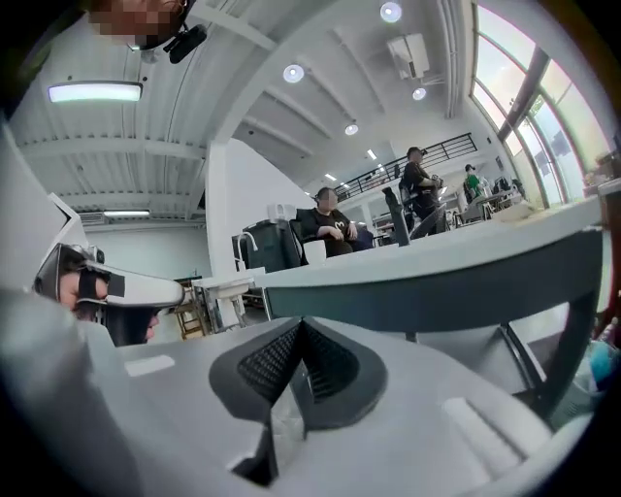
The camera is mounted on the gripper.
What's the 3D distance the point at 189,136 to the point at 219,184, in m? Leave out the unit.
1.133
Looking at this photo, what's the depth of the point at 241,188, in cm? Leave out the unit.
277.4
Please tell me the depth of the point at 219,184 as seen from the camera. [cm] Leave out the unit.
162.3
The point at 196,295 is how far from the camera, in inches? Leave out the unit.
45.6
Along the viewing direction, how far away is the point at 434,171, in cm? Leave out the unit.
395.8
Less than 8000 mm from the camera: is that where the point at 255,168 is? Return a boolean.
True
